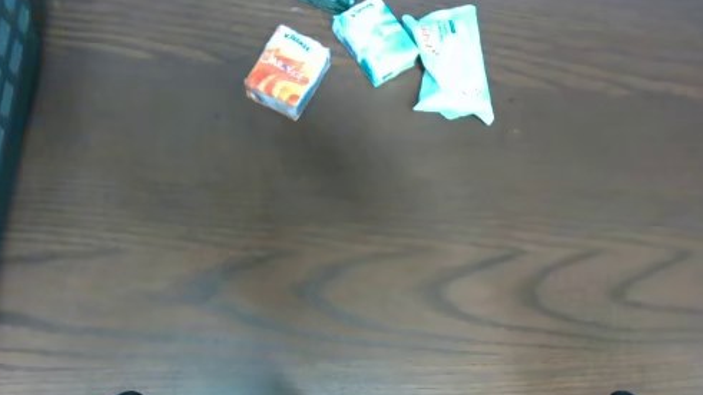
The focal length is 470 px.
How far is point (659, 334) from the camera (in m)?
0.462
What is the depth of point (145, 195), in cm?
39.8
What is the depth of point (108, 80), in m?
0.413
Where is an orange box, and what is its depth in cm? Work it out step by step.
Position in the image: (295, 60)
Opposite edges: (261, 56), (316, 89)
Size in pixels = sqrt((316 - 261)^2 + (89 - 56)^2) = 64 px
Actual size ≈ 5.6 cm
Depth = focal length * actual size / size in pixels = 470 * 5.6 / 64 = 41.1 cm
